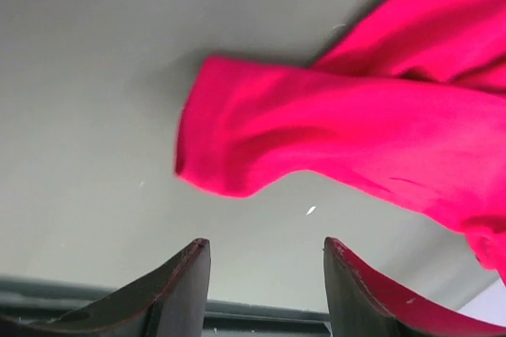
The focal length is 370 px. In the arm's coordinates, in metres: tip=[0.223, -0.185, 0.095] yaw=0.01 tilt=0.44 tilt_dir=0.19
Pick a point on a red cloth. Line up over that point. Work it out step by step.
Red cloth: pixel (431, 110)
Where the gripper would land: (216, 155)
Gap right in the picture ≈ 0.134 m
Gap up in the picture ≈ -0.007 m, after correcting for the viewing angle (in raw pixels, the point is above the landing spot)
Picture right, in the arm's axes = (cos(yaw), sin(yaw)) = (cos(0.01), sin(0.01)) = (1.000, 0.010)
Picture up, in the arm's axes = (-sin(yaw), cos(yaw)) = (-0.010, 1.000)
Move = gap right · picture right + gap up · picture up = 0.134 · (1.000, 0.010) + (-0.007) · (-0.010, 1.000) = (0.134, -0.006) m
Target = tip + move = (0.223, -0.185) + (0.134, -0.006) = (0.357, -0.191) m
Length of the move = √(0.134² + (-0.006)²) = 0.134 m
Lined up to begin with (within 0.02 m)? 0.134 ≥ 0.02, so no
